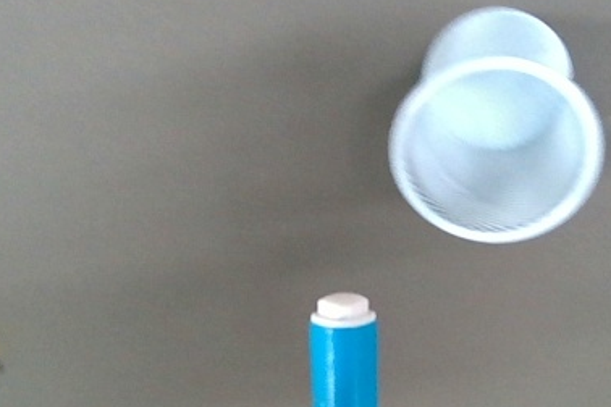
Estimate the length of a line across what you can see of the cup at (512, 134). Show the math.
Actual size: about 8.9 cm
Opposite edges: (415, 86), (597, 177)
Size in pixels = sqrt((597 - 415)^2 + (177 - 86)^2) = 203 px
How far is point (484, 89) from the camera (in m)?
0.35
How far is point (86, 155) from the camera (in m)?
0.42
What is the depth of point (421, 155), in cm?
32.1
